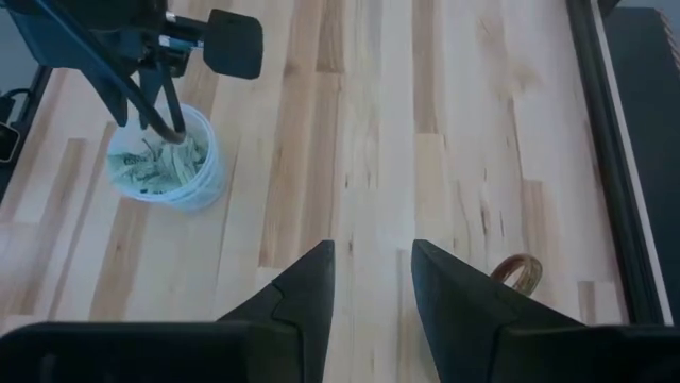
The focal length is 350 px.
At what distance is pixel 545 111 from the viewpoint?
1.465 feet

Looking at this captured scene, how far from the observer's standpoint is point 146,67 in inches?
9.55

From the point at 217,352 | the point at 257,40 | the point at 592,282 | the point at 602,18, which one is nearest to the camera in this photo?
the point at 217,352

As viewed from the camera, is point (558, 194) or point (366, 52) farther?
point (366, 52)

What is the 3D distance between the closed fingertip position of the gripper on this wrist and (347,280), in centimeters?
28.2

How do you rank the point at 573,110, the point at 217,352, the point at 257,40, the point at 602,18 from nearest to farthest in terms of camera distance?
the point at 217,352 < the point at 257,40 < the point at 573,110 < the point at 602,18

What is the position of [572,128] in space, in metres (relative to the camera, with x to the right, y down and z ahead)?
(0.298, -0.084, 0.439)

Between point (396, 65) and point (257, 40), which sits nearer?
point (257, 40)

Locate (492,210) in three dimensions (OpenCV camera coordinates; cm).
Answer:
(18.0, 1.9, 40.5)

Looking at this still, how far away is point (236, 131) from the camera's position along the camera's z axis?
440 mm

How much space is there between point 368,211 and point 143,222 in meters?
0.264

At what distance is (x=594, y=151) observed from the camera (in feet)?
1.405

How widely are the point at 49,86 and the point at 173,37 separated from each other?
1.193 feet

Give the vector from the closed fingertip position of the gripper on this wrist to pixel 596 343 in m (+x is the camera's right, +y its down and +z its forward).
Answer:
(0.019, -0.001, -0.070)

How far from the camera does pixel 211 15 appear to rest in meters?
0.244

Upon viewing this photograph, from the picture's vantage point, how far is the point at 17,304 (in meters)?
0.375

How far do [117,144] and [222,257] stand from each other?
6.24 inches

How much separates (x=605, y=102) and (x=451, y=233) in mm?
266

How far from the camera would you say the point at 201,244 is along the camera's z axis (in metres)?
0.395

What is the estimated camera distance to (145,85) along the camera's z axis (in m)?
0.259

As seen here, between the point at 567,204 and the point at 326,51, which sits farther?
the point at 326,51

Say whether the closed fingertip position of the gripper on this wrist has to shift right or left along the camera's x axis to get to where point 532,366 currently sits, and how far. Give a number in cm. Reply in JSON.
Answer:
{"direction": "right", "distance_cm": 1.8}

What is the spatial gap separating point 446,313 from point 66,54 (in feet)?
0.894

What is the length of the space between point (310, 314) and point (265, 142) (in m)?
0.390

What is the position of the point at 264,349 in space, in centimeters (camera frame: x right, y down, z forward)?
(-0.9, 1.8, 4.0)

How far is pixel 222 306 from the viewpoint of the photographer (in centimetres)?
37.3

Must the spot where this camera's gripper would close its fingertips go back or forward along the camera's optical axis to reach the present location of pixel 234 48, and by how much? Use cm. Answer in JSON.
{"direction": "forward", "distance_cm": 12.5}
